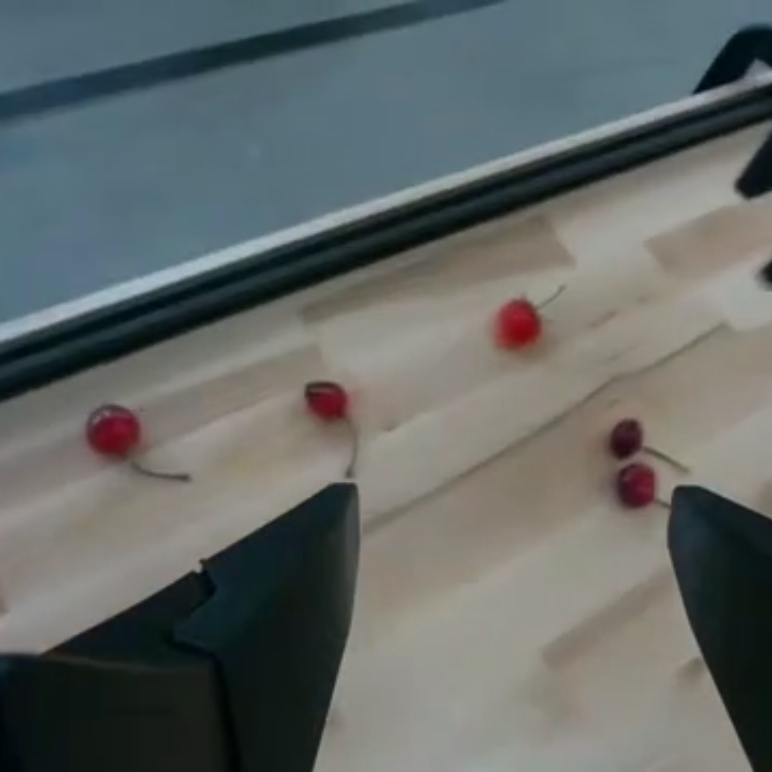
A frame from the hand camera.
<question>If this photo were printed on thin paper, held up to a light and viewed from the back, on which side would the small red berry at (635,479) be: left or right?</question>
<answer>left</answer>
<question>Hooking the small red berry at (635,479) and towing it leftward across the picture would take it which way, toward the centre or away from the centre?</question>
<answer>toward the centre</answer>
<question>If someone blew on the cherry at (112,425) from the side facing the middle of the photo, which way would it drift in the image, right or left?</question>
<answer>left</answer>
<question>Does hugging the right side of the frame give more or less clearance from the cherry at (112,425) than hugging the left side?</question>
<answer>more</answer>
